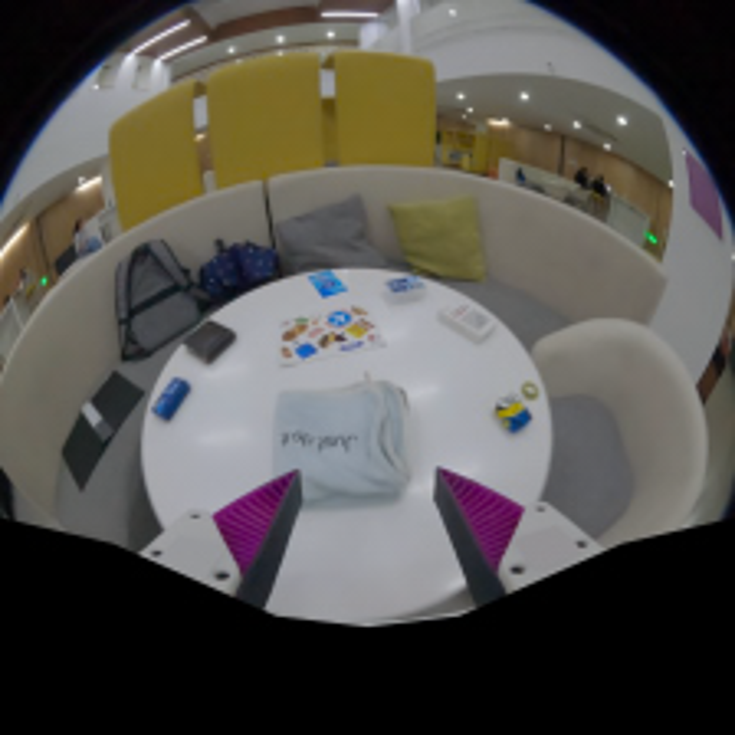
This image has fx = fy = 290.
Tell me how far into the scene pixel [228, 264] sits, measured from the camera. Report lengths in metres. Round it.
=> 1.07 metres.
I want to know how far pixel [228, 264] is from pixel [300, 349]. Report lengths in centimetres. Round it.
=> 78 centimetres.
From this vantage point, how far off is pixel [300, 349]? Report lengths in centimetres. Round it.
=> 58 centimetres.
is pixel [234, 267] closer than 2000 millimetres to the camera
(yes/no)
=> Yes.
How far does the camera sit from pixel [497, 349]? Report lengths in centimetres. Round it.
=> 57 centimetres.
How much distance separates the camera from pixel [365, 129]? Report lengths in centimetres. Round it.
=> 107 centimetres.
